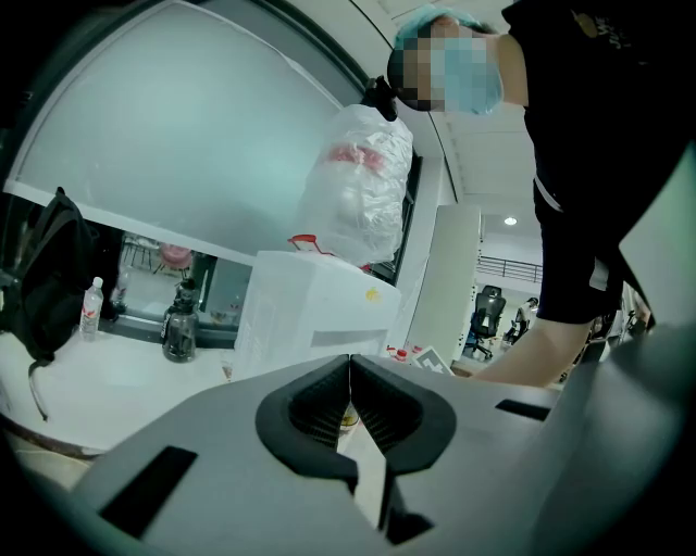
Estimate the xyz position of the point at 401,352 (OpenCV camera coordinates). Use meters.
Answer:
(0.379, 0.540, 1.058)

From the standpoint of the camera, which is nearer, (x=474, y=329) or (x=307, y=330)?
(x=307, y=330)

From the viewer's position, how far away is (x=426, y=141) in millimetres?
1567

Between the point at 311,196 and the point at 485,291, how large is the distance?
3.284 meters

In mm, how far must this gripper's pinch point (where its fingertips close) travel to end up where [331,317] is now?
160

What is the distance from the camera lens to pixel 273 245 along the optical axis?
871mm

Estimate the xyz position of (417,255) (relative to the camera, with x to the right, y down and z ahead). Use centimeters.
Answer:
(72.1, -20.5, 162.6)

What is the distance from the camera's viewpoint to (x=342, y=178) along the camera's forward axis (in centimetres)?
35.1

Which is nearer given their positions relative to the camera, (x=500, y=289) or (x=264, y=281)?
(x=264, y=281)

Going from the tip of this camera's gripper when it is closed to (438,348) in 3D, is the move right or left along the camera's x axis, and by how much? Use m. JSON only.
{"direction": "right", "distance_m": 0.804}

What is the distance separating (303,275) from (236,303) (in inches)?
30.87

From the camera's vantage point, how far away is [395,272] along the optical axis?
171.6 centimetres

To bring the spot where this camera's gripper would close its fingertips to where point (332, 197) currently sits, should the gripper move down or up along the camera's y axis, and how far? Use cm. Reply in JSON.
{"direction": "up", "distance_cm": 23.5}

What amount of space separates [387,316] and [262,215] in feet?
2.625

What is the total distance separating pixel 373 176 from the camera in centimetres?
35.2

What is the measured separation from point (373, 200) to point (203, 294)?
2.928ft

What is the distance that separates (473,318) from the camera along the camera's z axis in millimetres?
2470

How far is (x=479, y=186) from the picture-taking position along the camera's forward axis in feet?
7.163

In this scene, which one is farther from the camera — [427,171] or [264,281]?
[427,171]

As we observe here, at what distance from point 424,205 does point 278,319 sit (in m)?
1.949

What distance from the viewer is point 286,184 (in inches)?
33.46

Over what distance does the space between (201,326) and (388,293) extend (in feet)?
3.019

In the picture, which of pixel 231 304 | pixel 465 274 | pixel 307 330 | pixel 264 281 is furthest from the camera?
pixel 465 274

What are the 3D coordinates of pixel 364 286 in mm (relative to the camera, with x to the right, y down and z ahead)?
(34, 21, 317)

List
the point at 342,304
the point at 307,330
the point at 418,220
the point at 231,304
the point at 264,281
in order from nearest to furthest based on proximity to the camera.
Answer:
the point at 307,330 → the point at 342,304 → the point at 264,281 → the point at 231,304 → the point at 418,220

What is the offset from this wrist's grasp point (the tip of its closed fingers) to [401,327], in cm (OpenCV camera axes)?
(52.6, 46.1, 142.6)

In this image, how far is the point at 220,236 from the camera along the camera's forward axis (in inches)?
25.73
